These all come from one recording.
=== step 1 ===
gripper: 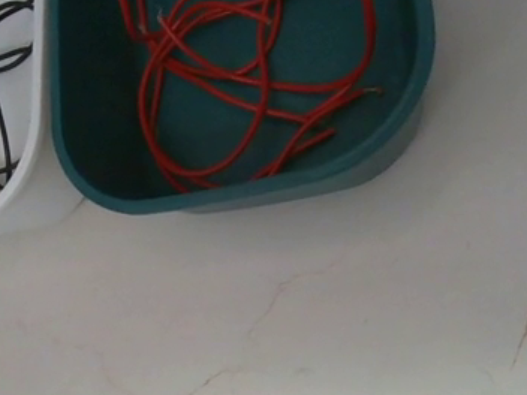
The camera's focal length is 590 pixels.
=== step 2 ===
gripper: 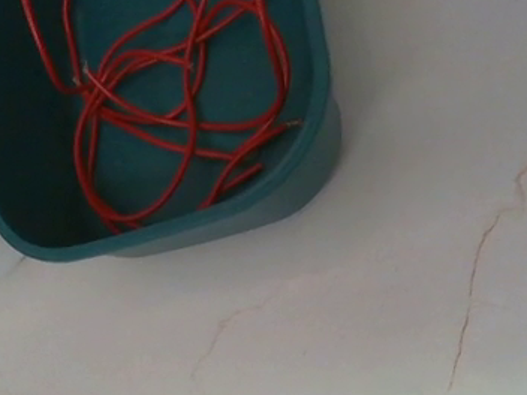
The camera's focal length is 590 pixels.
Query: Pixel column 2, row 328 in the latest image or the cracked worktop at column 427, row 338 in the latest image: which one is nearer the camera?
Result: cracked worktop at column 427, row 338 in the latest image
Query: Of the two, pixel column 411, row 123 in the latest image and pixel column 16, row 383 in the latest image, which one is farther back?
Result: pixel column 16, row 383 in the latest image
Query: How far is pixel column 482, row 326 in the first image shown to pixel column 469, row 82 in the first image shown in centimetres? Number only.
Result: 10.4
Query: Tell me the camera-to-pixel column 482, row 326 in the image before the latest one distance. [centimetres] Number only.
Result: 24.0
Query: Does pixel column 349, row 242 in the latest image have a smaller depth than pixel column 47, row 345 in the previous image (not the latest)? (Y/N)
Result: Y
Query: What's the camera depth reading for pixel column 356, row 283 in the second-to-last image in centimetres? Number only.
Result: 26.3
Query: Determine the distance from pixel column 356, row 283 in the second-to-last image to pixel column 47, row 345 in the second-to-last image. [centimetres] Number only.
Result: 17.7
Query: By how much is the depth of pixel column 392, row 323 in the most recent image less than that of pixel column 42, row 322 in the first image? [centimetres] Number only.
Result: 7.9
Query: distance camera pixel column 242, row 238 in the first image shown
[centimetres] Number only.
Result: 28.7
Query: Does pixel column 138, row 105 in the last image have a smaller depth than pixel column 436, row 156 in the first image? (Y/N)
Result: N
